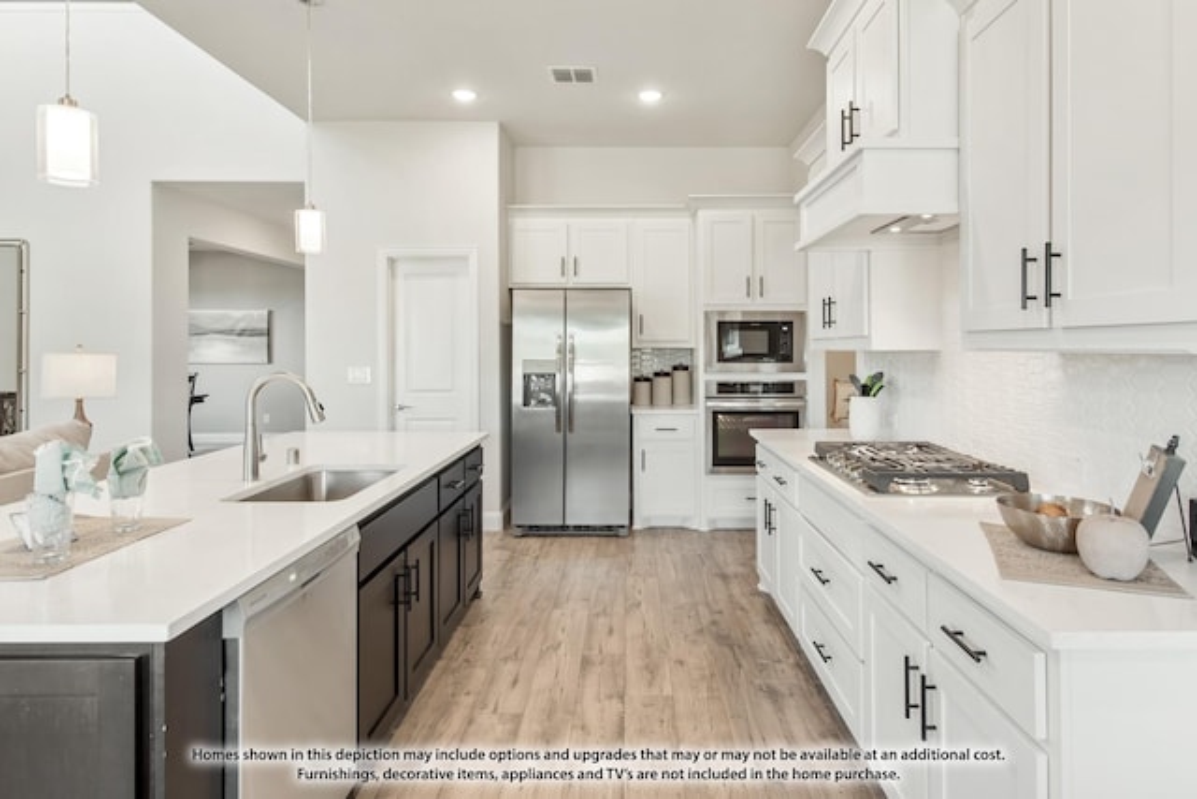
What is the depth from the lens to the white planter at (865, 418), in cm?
337.3
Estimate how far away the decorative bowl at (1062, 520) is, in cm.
152.2
